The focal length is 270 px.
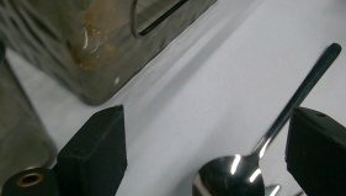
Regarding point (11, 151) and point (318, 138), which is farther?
point (11, 151)

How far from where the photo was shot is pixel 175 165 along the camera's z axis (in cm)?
14.6

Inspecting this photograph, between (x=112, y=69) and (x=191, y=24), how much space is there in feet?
0.298

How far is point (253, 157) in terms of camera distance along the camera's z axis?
0.503 feet

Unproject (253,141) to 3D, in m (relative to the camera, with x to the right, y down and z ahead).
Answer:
(0.049, 0.026, 0.160)

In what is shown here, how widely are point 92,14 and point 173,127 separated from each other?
0.079 metres

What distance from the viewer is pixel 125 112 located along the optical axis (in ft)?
0.529

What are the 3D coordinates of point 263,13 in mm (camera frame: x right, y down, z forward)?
(78, -74, 232)

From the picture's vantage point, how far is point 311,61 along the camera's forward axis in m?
0.206

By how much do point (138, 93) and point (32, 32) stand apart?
0.216 ft

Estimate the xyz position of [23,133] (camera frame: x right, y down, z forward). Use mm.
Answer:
(-58, 14, 105)

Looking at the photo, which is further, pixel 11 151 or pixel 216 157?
pixel 216 157

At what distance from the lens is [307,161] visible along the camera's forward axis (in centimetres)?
8.4

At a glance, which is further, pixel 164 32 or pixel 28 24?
pixel 164 32

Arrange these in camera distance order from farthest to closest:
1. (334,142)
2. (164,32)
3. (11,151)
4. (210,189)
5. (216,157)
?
(164,32) → (216,157) → (210,189) → (11,151) → (334,142)

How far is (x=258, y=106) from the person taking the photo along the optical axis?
0.175 meters

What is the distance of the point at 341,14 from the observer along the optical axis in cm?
24.6

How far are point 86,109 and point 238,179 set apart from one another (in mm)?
94

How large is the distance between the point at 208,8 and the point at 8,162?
0.594 feet

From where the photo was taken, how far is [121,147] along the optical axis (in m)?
0.092

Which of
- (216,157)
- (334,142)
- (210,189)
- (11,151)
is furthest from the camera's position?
(216,157)

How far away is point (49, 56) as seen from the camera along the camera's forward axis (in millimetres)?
144
